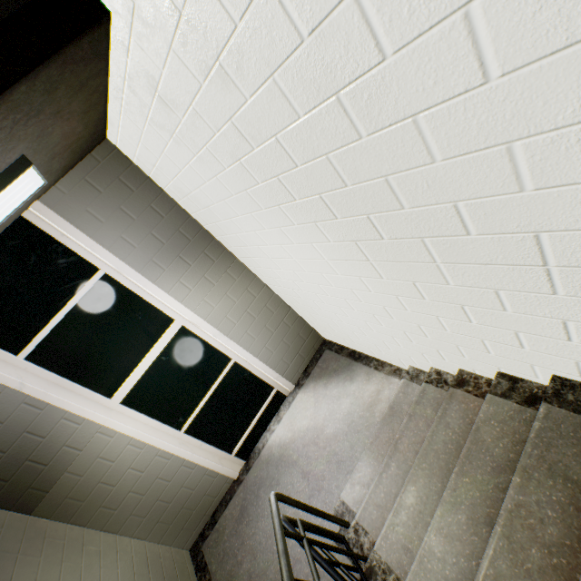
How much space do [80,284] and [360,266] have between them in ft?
8.50

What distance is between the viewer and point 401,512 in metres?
1.87

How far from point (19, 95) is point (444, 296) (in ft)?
6.88

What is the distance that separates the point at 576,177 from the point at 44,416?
3.67 meters

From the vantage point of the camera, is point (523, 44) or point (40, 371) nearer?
point (523, 44)

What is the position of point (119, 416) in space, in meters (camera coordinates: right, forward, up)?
(-1.73, 2.94, -1.27)

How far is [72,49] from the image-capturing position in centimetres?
121

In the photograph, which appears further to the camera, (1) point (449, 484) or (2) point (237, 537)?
(2) point (237, 537)

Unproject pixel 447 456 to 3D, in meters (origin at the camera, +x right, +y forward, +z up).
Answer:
(1.03, 1.90, -1.09)

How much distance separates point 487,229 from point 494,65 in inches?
20.7

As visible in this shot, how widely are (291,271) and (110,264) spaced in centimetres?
169

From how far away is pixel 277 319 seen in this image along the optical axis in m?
3.72

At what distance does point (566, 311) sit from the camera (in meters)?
1.12

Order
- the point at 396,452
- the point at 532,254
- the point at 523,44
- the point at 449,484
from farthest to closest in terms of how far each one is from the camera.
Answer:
the point at 396,452
the point at 449,484
the point at 532,254
the point at 523,44

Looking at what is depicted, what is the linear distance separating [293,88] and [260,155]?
0.47 m

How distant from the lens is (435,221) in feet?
3.73

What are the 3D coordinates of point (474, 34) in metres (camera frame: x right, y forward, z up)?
(0.40, 0.63, 0.55)

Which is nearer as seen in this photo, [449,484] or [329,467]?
[449,484]

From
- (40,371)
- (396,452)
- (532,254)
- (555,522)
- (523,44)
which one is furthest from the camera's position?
(40,371)

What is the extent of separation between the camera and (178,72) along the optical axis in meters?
1.30

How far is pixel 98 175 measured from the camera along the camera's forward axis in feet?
8.42

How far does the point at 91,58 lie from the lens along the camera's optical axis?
1.38 meters

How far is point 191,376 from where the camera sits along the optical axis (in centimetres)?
339
